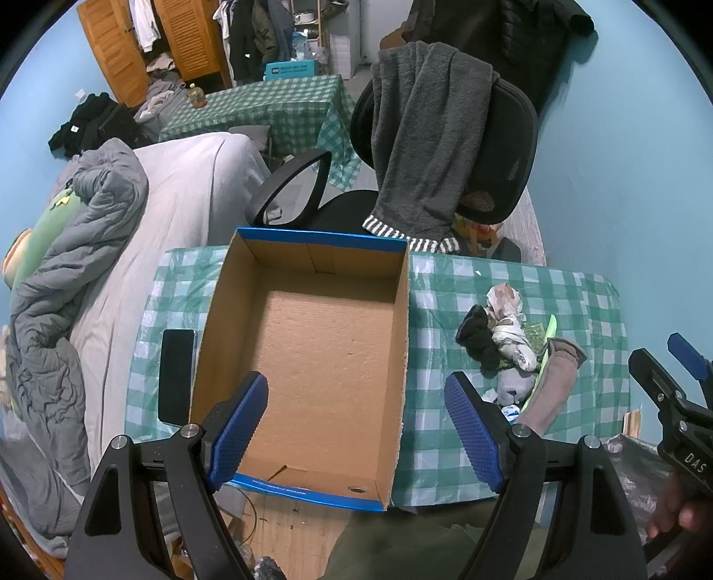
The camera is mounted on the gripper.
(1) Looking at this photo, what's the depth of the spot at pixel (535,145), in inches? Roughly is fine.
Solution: 16
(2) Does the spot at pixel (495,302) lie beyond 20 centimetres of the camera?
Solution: Yes
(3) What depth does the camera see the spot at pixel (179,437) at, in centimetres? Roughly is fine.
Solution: 7
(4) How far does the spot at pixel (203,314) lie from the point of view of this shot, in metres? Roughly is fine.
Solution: 0.41
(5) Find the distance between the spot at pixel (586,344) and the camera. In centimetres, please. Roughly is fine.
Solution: 38
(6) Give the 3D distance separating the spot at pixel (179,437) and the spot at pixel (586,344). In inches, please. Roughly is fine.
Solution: 23
